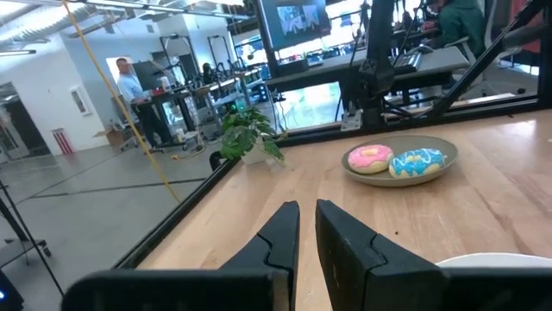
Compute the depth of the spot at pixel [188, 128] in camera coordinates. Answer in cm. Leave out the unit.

417.2

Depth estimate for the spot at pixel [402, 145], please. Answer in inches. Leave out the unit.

22.2

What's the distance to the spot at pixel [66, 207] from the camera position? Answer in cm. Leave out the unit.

308.3

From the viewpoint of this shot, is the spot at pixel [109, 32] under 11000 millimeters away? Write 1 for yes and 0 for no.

1

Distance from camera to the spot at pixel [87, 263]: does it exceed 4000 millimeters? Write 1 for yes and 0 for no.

0

